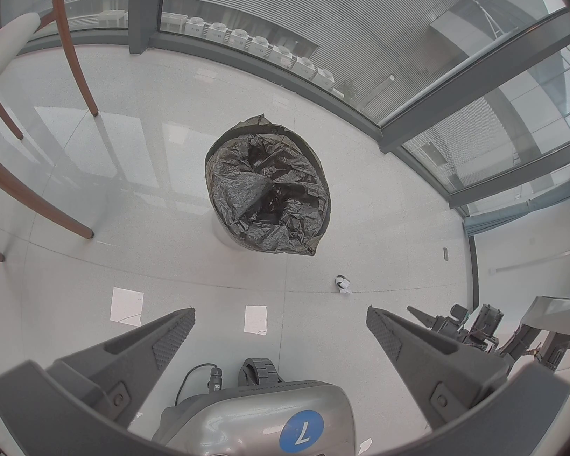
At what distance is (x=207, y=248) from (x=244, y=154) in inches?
10.88

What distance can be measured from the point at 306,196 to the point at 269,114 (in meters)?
0.528

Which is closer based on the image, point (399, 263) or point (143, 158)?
point (143, 158)

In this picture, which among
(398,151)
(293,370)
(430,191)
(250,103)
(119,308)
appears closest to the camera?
(119,308)

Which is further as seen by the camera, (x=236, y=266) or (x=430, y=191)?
(x=430, y=191)

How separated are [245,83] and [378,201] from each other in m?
0.851

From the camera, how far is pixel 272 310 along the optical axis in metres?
0.504

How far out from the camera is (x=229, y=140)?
30.3cm

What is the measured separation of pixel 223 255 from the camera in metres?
0.479

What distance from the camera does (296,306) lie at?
1.783ft

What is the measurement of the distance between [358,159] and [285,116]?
43.6 cm

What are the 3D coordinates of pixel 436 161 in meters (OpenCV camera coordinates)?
(1.263, -0.544, 1.206)

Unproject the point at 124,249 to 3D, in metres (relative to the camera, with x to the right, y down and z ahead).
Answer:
(-0.402, 0.056, 0.359)

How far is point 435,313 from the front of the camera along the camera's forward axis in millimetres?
1009

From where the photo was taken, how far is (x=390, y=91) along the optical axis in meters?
0.786

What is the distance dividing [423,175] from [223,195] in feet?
5.532

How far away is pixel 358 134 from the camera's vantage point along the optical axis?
955mm

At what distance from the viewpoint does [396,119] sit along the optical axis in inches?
36.90

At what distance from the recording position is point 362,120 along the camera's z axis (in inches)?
37.33

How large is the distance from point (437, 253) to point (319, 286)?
1215 millimetres

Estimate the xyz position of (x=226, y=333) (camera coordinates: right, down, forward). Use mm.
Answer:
(-153, 283, 432)

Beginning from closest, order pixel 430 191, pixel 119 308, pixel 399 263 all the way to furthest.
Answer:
pixel 119 308
pixel 399 263
pixel 430 191

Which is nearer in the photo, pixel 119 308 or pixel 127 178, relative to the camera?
pixel 119 308
